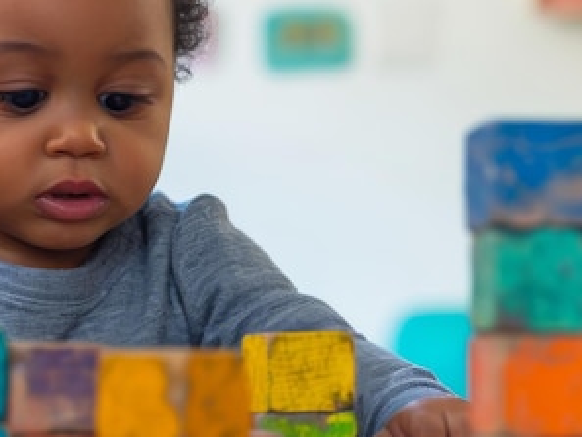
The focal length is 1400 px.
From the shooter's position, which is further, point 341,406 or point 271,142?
point 271,142

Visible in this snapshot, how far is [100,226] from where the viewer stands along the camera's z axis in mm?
1380

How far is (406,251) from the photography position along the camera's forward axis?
343 centimetres

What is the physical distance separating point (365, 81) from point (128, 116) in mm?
2144

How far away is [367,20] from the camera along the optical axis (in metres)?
3.43

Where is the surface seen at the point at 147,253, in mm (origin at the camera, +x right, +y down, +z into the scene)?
(-155, 38, 1513)

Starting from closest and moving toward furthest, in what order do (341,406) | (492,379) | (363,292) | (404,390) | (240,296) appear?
(492,379)
(341,406)
(404,390)
(240,296)
(363,292)

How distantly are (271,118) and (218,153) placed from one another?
0.51 feet

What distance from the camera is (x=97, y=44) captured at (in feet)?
4.17

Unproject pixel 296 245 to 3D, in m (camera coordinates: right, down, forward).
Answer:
(0.01, 0.07, 3.43)

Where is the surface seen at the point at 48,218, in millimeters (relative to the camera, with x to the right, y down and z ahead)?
(-238, 0, 1355)

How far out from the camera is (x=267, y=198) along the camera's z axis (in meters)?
3.43

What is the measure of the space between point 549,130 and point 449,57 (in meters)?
2.77

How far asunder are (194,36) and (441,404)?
0.80m

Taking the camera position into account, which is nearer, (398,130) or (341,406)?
(341,406)

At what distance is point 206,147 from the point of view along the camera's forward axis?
3.43 meters

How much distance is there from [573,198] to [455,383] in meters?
1.98

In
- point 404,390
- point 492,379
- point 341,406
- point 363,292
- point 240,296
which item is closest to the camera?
point 492,379

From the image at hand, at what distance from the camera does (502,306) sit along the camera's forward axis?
0.71 meters

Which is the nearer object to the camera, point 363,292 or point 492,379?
point 492,379

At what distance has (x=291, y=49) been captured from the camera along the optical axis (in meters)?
3.44

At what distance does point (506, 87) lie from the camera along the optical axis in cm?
346

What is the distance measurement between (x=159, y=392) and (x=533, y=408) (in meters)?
0.19
